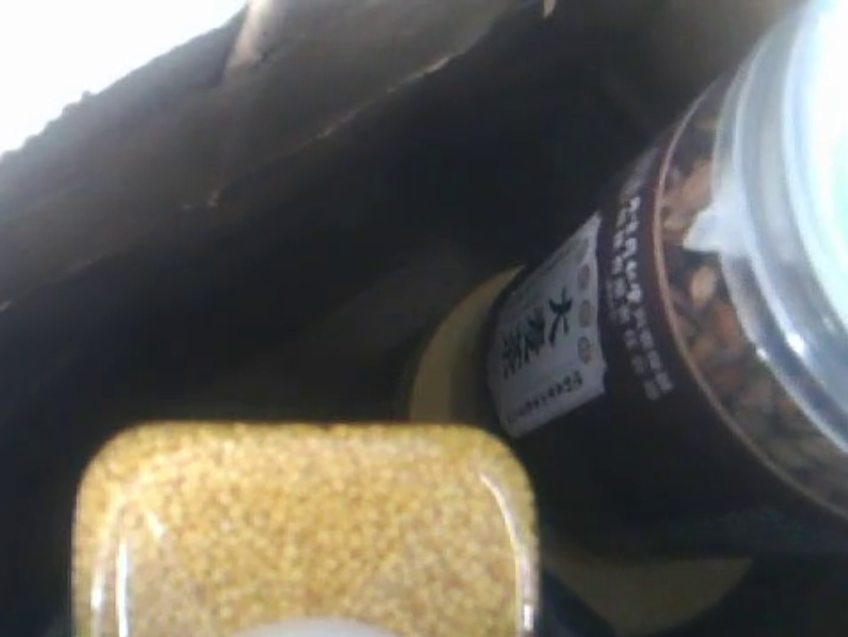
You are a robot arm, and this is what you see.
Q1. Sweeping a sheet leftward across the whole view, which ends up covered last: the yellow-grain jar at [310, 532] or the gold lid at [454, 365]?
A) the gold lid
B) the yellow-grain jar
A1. B

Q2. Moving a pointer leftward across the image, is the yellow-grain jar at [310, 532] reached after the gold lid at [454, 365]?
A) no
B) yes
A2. B

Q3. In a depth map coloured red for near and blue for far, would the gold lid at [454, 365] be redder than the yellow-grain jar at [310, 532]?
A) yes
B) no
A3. B

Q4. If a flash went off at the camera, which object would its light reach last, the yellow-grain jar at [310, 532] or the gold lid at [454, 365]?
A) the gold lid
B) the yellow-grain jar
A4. A

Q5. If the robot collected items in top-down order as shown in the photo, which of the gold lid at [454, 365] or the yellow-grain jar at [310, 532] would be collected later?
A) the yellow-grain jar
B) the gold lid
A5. A

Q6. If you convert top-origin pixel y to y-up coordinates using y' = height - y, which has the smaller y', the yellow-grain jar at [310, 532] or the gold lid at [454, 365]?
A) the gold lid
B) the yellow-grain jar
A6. B

